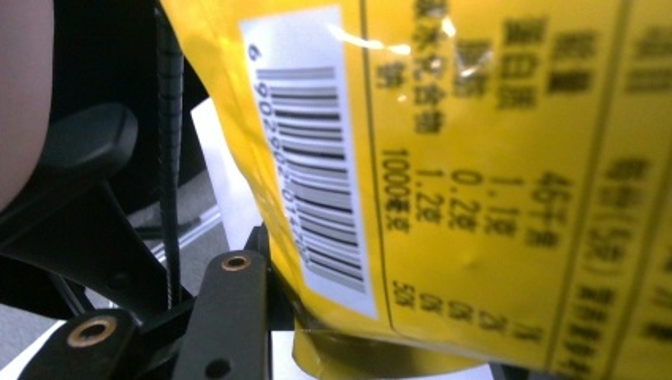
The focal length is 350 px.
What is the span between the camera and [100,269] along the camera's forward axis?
0.29 meters

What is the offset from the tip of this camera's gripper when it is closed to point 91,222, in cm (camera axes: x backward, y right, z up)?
(-15.4, -19.9, -1.9)

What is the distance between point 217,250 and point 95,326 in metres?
1.21

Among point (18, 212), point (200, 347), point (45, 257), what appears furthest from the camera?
point (45, 257)

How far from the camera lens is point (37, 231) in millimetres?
244

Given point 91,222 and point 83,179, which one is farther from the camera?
point 91,222

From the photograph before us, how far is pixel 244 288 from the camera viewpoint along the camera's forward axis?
0.07 m

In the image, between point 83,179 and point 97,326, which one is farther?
point 83,179

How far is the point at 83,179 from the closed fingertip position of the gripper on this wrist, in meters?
0.20

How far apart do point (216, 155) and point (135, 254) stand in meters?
0.11

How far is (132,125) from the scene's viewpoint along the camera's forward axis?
0.25 metres

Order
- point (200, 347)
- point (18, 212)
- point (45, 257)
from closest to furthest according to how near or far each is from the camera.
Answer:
point (200, 347) < point (18, 212) < point (45, 257)

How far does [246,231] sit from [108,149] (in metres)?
0.10

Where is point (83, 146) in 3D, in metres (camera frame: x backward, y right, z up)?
(-0.227, -0.167, 0.029)

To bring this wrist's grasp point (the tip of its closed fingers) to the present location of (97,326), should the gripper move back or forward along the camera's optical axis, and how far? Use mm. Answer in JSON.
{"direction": "back", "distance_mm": 46}

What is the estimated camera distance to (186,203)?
1.39 meters

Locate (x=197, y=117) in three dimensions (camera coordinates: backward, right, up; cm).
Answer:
(-37.8, -15.2, 7.9)

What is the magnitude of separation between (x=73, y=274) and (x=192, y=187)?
1202 mm

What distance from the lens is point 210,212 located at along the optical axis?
1310mm

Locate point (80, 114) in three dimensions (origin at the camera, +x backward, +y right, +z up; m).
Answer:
(-0.259, -0.194, 0.057)

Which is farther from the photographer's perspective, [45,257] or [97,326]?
[45,257]

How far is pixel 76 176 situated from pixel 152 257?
0.419ft

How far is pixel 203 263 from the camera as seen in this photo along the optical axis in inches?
47.12

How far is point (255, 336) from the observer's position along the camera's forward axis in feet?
0.21

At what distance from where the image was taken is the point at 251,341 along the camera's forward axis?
6.2 cm
